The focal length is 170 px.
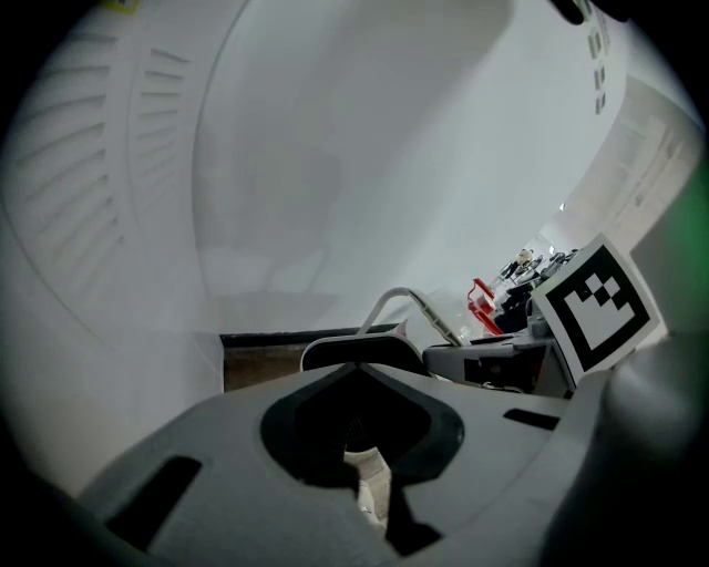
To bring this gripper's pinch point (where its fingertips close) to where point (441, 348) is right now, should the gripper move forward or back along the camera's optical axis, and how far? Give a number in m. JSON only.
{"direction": "forward", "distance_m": 0.037}

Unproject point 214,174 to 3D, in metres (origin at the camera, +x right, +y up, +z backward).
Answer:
(-0.174, 0.136, -0.150)

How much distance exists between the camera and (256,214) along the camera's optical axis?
215 mm

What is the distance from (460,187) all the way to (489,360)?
33.4 cm

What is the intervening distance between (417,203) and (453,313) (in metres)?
0.356

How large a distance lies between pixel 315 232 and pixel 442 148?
0.256 metres

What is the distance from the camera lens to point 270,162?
0.169 metres

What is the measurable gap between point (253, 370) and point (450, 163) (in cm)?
76.1

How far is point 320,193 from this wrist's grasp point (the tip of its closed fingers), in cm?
22.5

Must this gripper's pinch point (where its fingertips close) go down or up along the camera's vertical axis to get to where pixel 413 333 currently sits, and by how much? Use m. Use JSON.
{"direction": "down", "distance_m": 0.118}

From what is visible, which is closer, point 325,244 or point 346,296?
point 325,244

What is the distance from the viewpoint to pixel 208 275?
260 millimetres

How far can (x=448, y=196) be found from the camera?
0.293 meters

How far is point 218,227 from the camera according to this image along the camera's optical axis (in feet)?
0.673

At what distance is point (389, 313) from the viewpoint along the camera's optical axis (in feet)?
2.229

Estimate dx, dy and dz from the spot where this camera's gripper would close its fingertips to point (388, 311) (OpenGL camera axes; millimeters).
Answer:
(129, -60, -548)

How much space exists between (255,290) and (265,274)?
60mm

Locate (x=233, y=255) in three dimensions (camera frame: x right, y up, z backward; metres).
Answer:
(-0.209, 0.049, -0.252)

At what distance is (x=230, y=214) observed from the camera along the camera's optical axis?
19.9 cm

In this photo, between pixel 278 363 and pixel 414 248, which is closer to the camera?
pixel 414 248

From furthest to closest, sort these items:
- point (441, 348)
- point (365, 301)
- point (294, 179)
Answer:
point (365, 301), point (294, 179), point (441, 348)

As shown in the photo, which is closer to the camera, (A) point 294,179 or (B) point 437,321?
(B) point 437,321

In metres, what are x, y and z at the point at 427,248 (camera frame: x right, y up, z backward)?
(0.189, 0.091, -0.411)

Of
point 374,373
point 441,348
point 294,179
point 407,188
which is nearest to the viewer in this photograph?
point 374,373

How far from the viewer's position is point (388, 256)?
388 millimetres

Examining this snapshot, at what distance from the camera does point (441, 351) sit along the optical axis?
0.466 ft

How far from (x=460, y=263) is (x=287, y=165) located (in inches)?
22.97
